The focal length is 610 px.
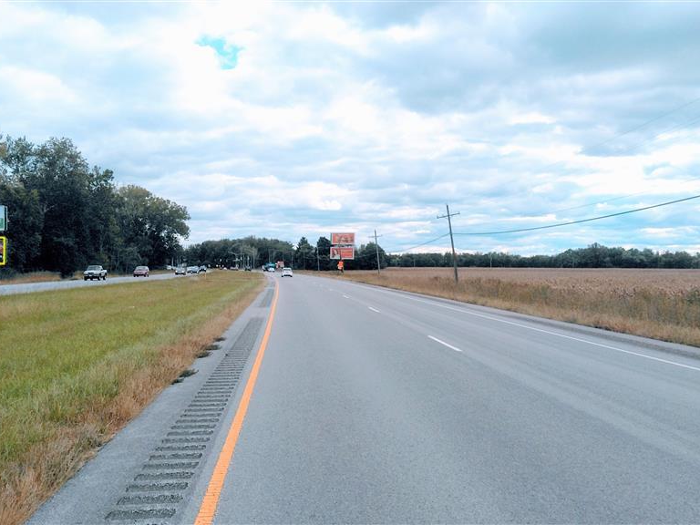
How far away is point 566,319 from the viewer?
22339 mm

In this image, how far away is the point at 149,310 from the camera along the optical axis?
25.7 metres

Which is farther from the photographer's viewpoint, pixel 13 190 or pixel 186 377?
pixel 13 190

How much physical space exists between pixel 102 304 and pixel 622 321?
22425 millimetres

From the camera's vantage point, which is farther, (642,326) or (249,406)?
(642,326)

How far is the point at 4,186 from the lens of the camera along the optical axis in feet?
239

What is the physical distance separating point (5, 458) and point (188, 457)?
5.17 feet

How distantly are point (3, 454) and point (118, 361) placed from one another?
540 cm

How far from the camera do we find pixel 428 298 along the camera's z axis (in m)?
40.5

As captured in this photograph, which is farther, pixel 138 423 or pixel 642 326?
pixel 642 326

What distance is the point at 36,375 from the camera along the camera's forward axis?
10704 mm

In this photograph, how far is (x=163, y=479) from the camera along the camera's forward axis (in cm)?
534

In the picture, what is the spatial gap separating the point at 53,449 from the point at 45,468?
1.55 feet

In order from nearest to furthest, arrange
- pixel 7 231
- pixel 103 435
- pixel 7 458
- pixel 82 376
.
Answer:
1. pixel 7 458
2. pixel 103 435
3. pixel 82 376
4. pixel 7 231

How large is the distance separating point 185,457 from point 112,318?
57.2ft

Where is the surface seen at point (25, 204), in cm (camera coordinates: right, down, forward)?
(-3846, -685, 7389)

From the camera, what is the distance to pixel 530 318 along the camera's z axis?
2377cm

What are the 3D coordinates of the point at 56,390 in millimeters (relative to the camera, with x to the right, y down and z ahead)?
(-3933, 1722, 8367)

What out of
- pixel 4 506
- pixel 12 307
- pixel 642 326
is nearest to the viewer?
pixel 4 506

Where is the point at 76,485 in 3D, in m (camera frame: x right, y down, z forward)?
(-2.30, 1.87, 5.22)

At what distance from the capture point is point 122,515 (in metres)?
4.61

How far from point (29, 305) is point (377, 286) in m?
40.1

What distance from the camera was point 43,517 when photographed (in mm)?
4554
